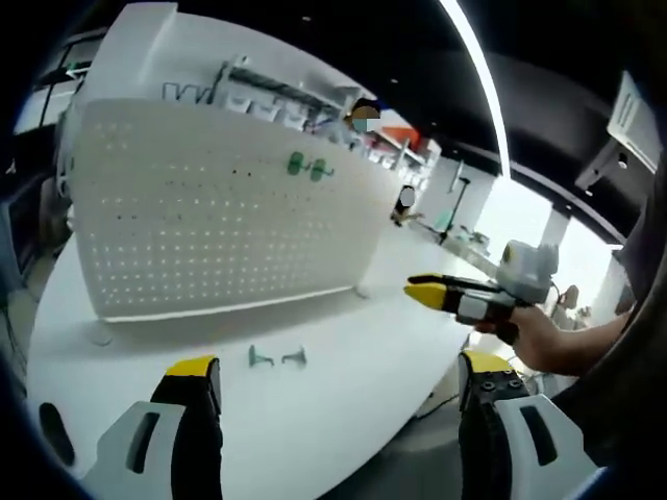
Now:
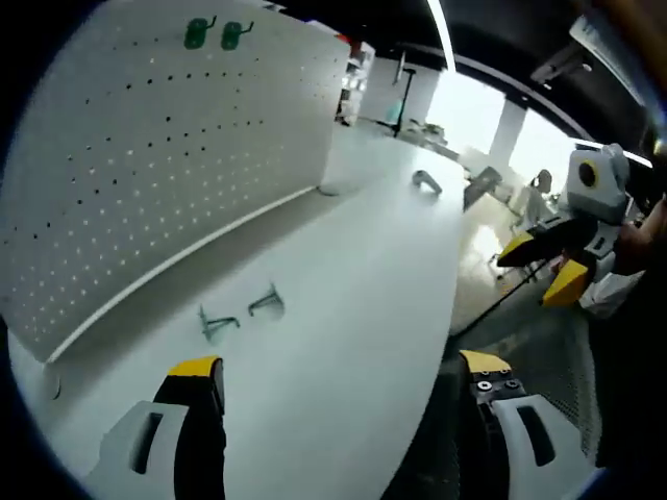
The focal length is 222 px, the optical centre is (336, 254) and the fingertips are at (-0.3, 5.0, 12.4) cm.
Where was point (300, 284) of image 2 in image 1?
[321, 354]
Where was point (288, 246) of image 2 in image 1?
[320, 327]
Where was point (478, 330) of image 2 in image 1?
[435, 415]
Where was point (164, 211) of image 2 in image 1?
[234, 268]
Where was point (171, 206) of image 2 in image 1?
[240, 265]
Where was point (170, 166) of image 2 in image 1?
[248, 238]
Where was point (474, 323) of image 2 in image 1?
[434, 410]
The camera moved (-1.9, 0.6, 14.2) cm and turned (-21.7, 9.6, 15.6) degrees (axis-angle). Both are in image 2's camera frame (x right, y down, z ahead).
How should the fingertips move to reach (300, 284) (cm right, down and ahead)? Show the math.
Same point in image 1: (321, 354)
Lens distortion: too large to triangulate
Depth by eye ≈ 29.6 cm
Right of the camera = (x - centre x) · depth / focal length = (300 - 336) · 29.6 / 222 = -4.8 cm
Down from the camera = (y - centre y) · depth / focal length = (284 - 254) · 29.6 / 222 = 4.0 cm
Offset = (right, down, depth) - fingertips = (-4.8, 4.0, 29.6) - (-0.3, 5.0, 12.4) = (-4.5, -1.0, 17.2) cm
Is that point where the fingertips would close? no
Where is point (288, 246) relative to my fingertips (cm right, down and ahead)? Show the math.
Same point in image 1: (320, 327)
Lens distortion: small
With the camera's turn undone = (320, 327) rotated by (21.7, -9.6, -15.6) degrees = (292, 248)
Shift in x = 292 - 288 = 4 px, too small to triangulate
Depth by eye ≈ 35.0 cm
Right of the camera ≈ -7.8 cm
Down from the camera ≈ -1.4 cm
Offset = (right, down, depth) - fingertips = (-7.8, -1.4, 35.0) - (-0.3, 5.0, 12.4) = (-7.5, -6.4, 22.6) cm
Is that point where the fingertips would close? no
